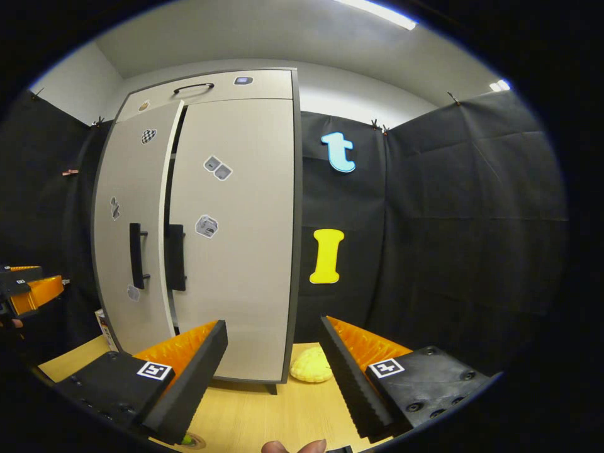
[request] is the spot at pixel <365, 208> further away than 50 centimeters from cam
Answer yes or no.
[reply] Yes
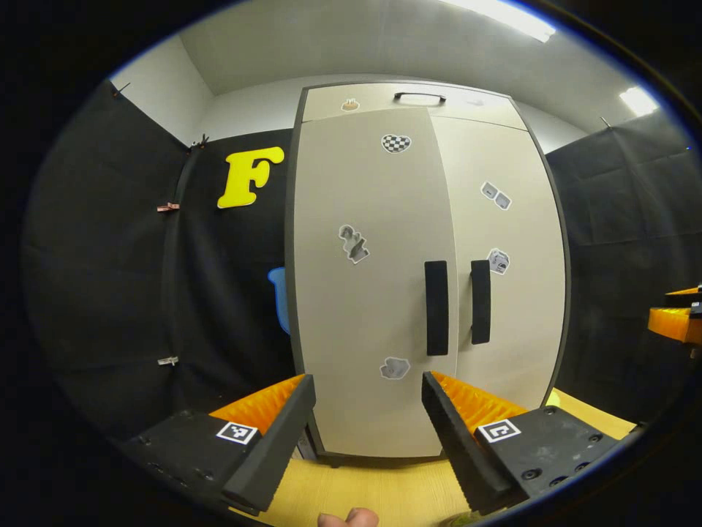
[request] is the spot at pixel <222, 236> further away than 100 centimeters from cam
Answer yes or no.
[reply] No
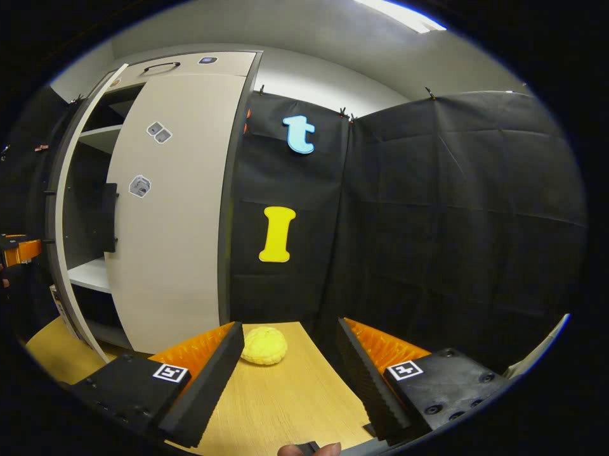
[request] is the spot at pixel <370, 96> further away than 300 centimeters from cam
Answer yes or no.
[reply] No
